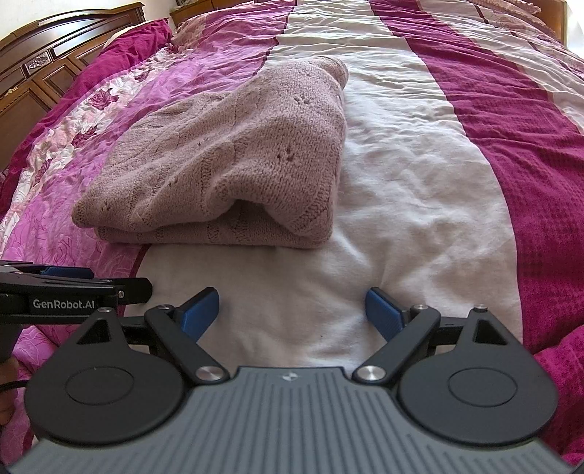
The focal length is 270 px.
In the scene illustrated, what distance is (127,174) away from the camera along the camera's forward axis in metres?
0.199

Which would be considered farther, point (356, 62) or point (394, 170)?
point (356, 62)

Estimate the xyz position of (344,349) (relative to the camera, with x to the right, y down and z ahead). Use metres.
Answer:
(0.027, 0.064, 0.131)

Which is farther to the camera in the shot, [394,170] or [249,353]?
[394,170]

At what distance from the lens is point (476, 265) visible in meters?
0.134

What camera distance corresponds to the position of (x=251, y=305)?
0.158 m

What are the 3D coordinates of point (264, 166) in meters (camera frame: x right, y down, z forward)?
(-0.014, -0.031, 0.137)

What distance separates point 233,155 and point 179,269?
94 millimetres

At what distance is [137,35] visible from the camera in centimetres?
90.8

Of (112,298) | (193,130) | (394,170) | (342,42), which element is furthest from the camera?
(342,42)

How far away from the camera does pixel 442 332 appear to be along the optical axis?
3.21 inches

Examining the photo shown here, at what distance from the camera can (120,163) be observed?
208mm

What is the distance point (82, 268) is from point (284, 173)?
21.5cm

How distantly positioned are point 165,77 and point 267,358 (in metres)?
0.805

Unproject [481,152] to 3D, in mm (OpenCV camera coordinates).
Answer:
(158, -63, 182)

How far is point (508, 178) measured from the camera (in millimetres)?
159

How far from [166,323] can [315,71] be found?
0.699ft

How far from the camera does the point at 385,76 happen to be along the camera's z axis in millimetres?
324

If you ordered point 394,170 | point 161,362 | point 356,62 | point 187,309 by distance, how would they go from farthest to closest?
point 356,62 → point 394,170 → point 187,309 → point 161,362

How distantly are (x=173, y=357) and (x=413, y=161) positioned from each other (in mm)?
200

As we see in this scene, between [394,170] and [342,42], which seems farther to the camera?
[342,42]

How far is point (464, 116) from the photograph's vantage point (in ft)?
0.732

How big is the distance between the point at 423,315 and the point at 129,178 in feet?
0.725
